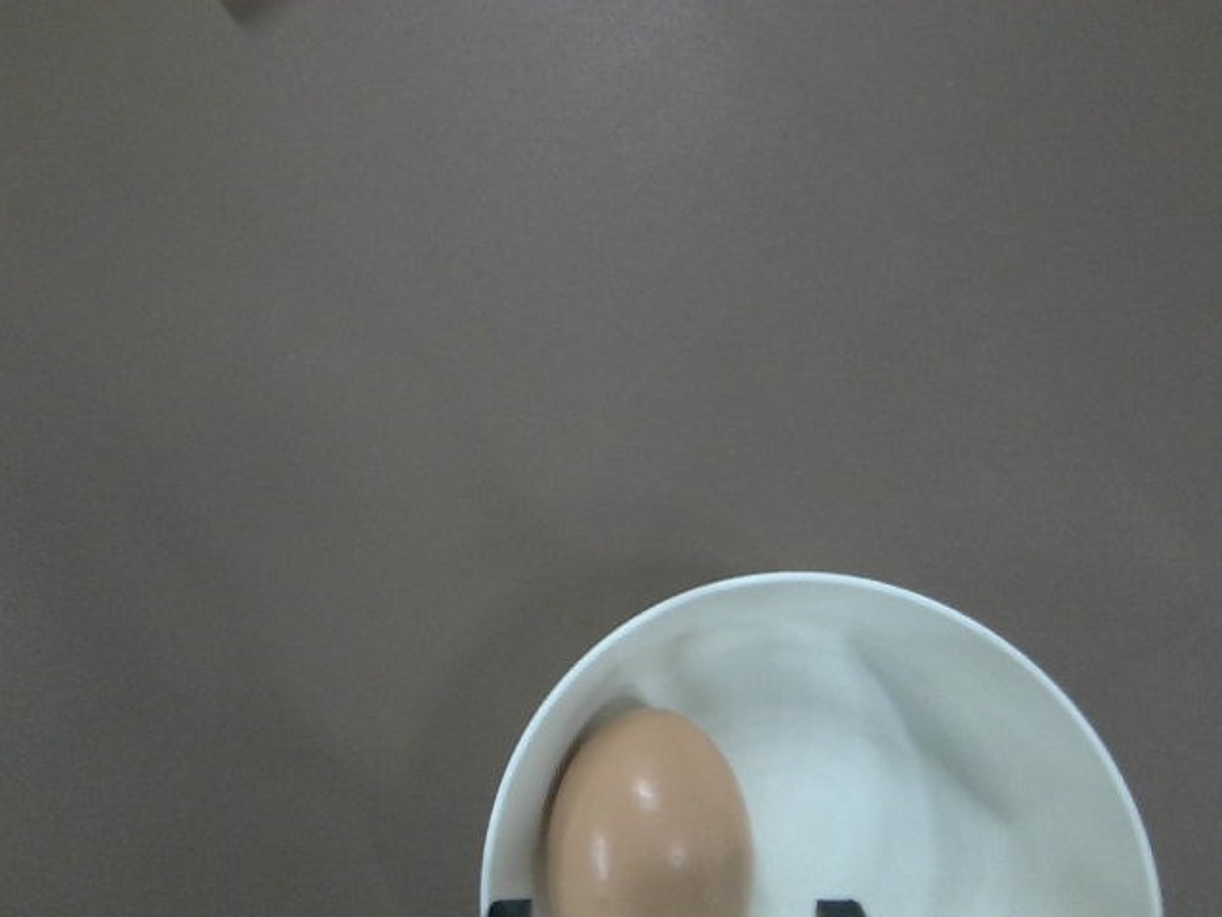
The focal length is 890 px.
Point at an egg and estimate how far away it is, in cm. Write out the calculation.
Location: (646, 820)
Edges: (550, 812), (745, 812)
Size in pixels = 745 − 550 = 195 px
Physical size ≈ 3.9 cm
Distance = focal length × physical size / size in pixels = 890 × 3.9 / 195 = 17.8 cm
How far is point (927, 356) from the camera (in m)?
0.214
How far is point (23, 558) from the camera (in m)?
0.229
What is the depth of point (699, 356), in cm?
21.9
